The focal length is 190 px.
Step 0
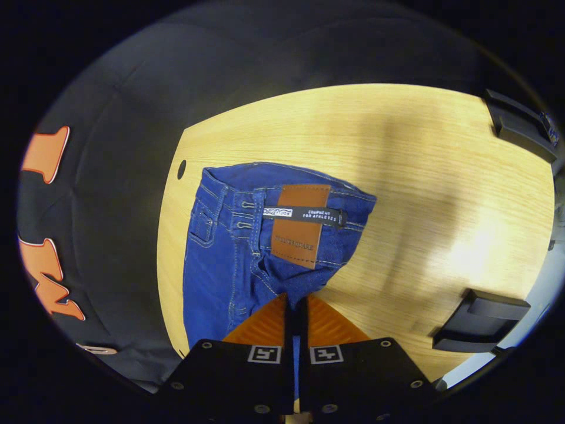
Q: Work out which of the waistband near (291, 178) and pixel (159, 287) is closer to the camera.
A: Of the waistband near (291, 178) and pixel (159, 287), the camera is closer to the waistband near (291, 178).
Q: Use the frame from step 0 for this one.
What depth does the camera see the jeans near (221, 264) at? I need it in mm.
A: The distance from the camera to the jeans near (221, 264) is 245 millimetres.
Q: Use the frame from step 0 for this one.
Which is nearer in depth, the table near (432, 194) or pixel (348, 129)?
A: From the camera's viewpoint, the closer of the table near (432, 194) and pixel (348, 129) is the table near (432, 194).
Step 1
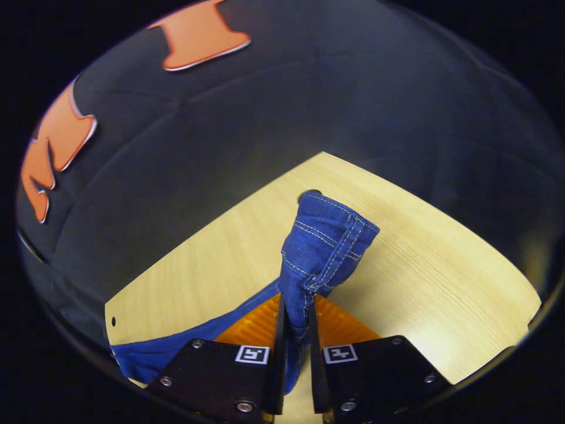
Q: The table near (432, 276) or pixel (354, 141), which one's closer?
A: Between pixel (354, 141) and the table near (432, 276), the one more in the foreground is the table near (432, 276).
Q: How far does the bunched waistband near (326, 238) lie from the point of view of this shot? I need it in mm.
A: By my estimate, the bunched waistband near (326, 238) is 113 millimetres from the camera.
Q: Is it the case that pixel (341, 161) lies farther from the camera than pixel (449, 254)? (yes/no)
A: Yes.
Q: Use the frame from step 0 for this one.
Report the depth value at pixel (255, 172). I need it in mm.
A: Along the camera's viewing axis, pixel (255, 172) is 229 millimetres out.
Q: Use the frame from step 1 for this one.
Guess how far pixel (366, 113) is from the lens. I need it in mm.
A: Looking through the camera, pixel (366, 113) is about 418 millimetres away.
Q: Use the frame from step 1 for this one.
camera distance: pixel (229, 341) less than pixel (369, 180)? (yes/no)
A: Yes.
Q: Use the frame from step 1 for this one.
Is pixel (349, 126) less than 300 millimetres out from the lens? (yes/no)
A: No.
